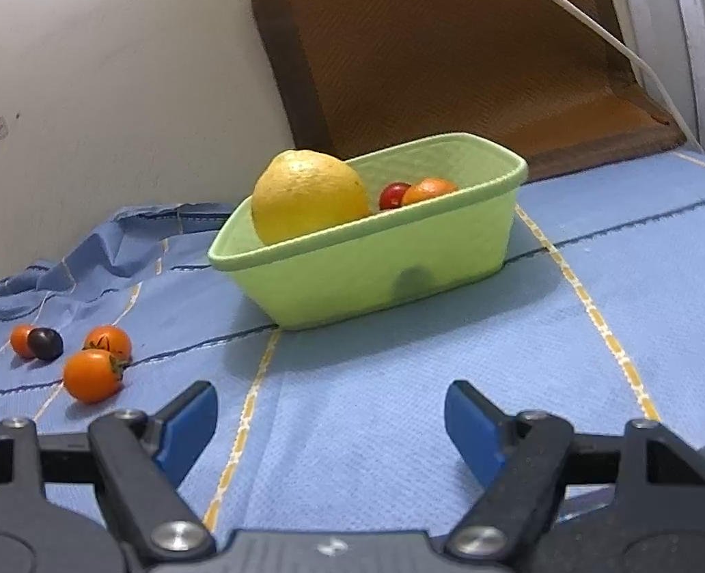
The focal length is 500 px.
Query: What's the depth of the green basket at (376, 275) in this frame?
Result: 25.2 centimeters
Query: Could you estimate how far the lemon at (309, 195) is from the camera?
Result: 26.8 centimeters
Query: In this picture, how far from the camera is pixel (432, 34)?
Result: 45.6 centimeters
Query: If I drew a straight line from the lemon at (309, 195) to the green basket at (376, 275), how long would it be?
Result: 5.7 centimeters
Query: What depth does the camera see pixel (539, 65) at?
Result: 47.3 centimeters
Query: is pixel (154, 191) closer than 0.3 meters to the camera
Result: no
